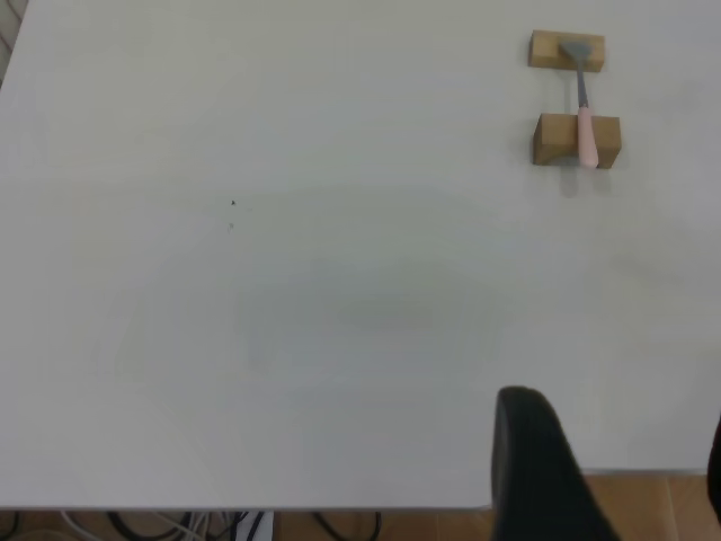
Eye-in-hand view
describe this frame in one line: A view down onto a mostly bare white table with a pink-handled utensil resting across two wooden blocks near the top right, dark gripper parts at the lower right, and cables on the wood-look floor below.
What's the camera's distance to the spot at pixel 54,21? 641 millimetres.
The spot at pixel 623,280 is how far from the spot at pixel 54,21? 548 millimetres.
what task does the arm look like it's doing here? It looks set up to pick a utensil up off its supports, though nothing is being gripped yet.
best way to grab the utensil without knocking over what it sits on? Grip the exposed middle, then lift straight up.
